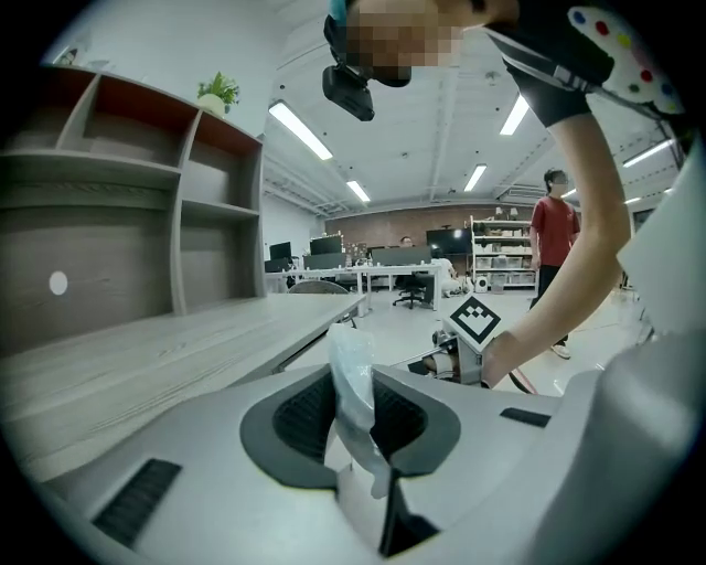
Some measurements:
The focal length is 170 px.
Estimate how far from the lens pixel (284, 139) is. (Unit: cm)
209.2 cm.
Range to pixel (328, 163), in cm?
288.9 cm.
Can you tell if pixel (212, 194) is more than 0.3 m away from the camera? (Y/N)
Y.
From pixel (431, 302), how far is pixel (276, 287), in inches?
139.4 in.
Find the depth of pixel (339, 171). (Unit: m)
3.267 m.
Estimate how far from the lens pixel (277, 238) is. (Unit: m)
4.003 m.
